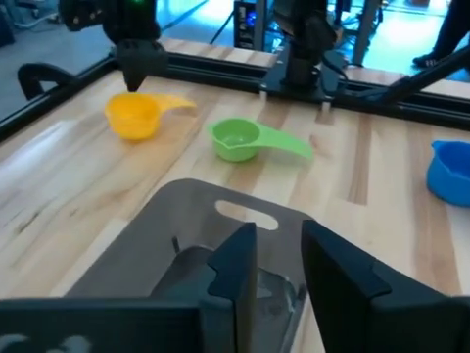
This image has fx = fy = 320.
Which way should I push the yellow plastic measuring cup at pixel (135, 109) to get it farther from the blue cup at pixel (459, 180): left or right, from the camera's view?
left
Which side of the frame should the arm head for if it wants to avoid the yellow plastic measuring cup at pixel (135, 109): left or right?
right
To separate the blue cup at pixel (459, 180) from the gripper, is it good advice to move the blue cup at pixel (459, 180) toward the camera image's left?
no
